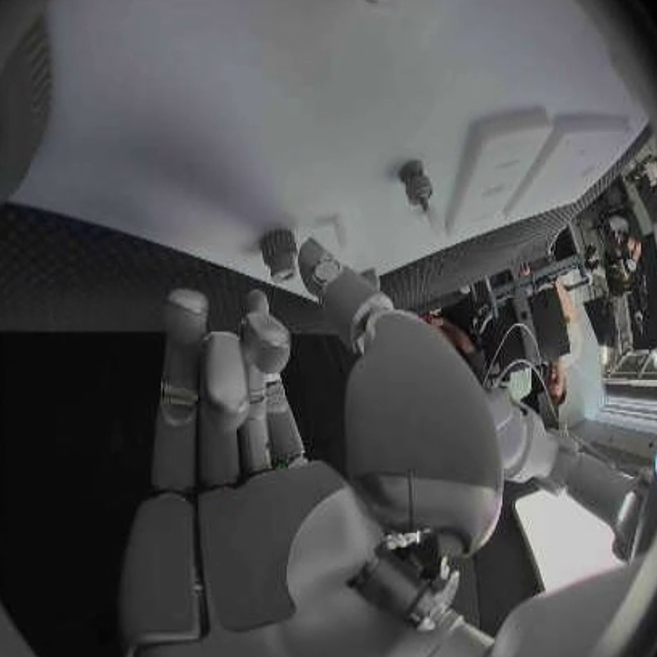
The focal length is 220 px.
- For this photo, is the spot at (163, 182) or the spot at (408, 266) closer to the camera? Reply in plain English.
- Pretty sure it's the spot at (163, 182).
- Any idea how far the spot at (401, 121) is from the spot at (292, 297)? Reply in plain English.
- 193 millimetres or so.
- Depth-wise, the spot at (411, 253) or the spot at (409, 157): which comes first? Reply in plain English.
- It's the spot at (409, 157).
